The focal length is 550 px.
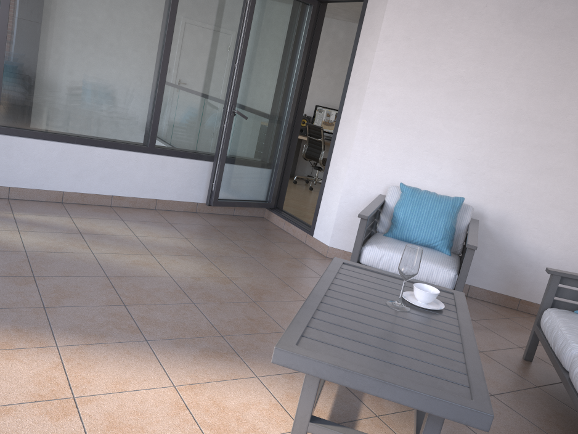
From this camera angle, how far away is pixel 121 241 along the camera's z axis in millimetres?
3949

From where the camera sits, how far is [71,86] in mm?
4400

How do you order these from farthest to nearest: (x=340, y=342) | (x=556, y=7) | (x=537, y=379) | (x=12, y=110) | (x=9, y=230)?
(x=12, y=110)
(x=556, y=7)
(x=9, y=230)
(x=537, y=379)
(x=340, y=342)

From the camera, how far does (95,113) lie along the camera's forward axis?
4.55 meters

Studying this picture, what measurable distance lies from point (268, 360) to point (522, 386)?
1453 mm

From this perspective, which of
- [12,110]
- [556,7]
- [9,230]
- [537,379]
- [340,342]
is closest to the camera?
[340,342]

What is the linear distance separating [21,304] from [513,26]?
12.3ft

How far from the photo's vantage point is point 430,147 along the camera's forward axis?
14.2 ft

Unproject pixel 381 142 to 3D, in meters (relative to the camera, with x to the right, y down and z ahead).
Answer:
(0.75, -0.61, 4.43)

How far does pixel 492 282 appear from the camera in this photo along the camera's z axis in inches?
173

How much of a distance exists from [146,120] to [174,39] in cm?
73

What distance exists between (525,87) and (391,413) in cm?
281

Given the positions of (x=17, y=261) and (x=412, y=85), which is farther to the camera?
(x=412, y=85)

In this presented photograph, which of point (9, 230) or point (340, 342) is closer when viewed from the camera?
point (340, 342)

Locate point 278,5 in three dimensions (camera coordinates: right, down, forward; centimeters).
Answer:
(-10, -187, 484)

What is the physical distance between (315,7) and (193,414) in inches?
158

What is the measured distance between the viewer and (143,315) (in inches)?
113

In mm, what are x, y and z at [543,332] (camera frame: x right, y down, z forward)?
(1509, 686, 3231)

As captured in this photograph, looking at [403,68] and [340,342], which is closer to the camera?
[340,342]

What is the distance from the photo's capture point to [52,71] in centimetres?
430

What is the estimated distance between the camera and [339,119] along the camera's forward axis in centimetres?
466

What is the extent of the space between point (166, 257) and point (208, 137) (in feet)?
5.49

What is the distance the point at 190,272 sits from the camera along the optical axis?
143 inches
